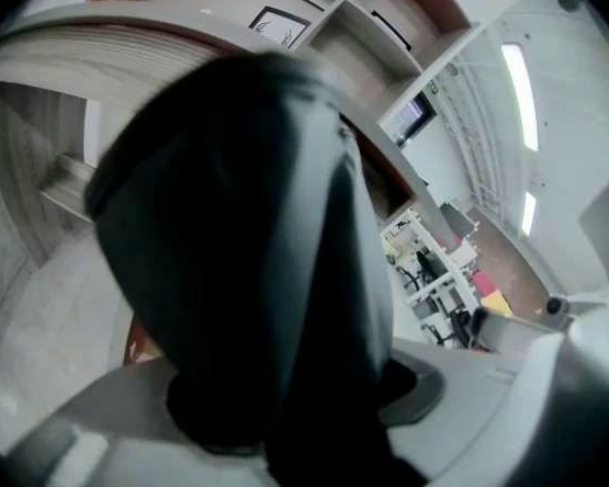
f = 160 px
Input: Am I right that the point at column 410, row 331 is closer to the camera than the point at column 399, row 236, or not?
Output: yep
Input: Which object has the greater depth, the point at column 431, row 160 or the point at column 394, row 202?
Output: the point at column 431, row 160
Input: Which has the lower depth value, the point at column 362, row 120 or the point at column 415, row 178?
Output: the point at column 362, row 120
